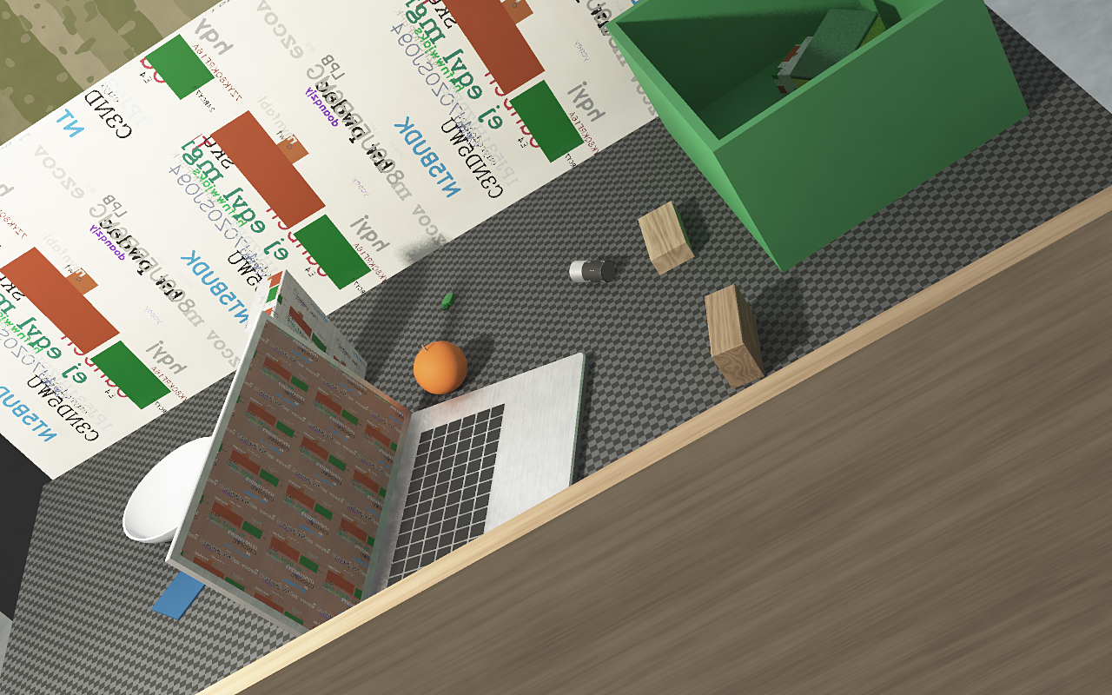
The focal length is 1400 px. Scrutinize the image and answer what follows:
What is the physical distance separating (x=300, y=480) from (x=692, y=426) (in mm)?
681

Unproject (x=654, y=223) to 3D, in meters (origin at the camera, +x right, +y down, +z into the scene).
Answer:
(0.114, -0.144, 1.623)

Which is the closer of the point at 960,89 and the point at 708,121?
the point at 960,89

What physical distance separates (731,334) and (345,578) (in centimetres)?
46.1

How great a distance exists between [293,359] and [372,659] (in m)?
0.664

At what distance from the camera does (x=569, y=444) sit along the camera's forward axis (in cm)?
143.7

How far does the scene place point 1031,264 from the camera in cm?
82.7

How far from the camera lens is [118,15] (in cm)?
405.6

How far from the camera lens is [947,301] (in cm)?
83.2

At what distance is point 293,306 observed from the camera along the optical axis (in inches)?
65.69

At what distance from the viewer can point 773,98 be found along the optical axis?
171.8cm

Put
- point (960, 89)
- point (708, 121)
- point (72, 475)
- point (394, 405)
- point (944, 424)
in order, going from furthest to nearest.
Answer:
point (72, 475)
point (708, 121)
point (394, 405)
point (960, 89)
point (944, 424)

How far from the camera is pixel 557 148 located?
189.6cm

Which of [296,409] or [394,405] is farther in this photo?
[394,405]

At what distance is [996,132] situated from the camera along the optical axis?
4.747 feet

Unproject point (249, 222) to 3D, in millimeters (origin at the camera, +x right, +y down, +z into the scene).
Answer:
(-413, -168, 1885)

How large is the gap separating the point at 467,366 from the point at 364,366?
178 mm

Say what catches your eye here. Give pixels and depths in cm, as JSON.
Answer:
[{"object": "laptop", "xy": [361, 477], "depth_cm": 151.4}, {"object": "battery", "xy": [592, 271], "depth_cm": 162.1}]
